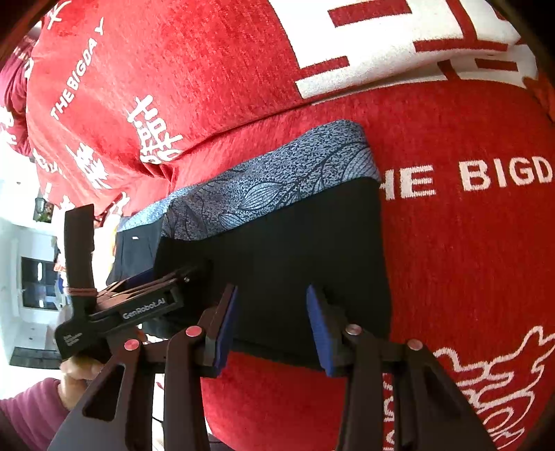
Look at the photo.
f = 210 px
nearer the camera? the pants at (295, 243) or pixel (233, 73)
the pants at (295, 243)
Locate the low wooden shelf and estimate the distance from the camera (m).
not in this picture
